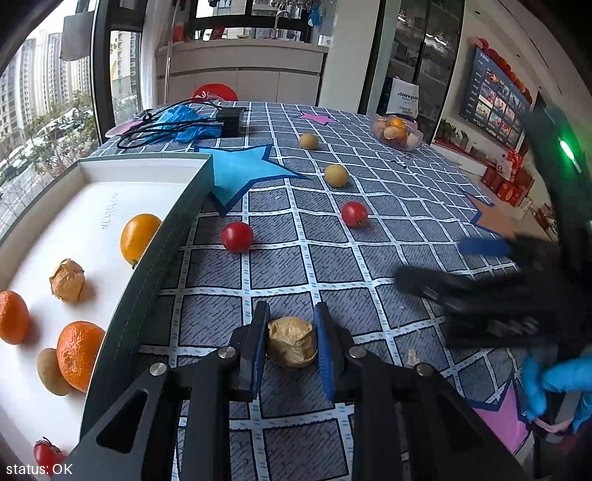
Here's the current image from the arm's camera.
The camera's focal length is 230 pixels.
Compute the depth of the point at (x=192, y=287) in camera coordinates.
Approximately 13.3 centimetres.
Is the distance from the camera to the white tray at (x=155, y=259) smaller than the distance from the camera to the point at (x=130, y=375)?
No
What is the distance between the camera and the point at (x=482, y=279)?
The point at (x=482, y=279) sits about 8.2 centimetres away.
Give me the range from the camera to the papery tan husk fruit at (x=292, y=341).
9.7 centimetres from the camera.
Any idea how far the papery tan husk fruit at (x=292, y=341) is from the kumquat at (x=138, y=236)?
~10.7 centimetres
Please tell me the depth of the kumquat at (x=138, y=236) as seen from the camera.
Estimated at 11.6 centimetres.
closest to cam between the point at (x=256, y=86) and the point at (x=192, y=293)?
The point at (x=192, y=293), it seems.
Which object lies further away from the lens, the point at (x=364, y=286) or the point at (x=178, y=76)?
Probably the point at (x=178, y=76).
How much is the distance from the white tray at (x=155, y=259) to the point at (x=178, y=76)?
Around 159.8 centimetres, point to point.
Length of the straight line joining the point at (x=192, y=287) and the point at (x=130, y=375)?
Straight line: 6.9 centimetres.
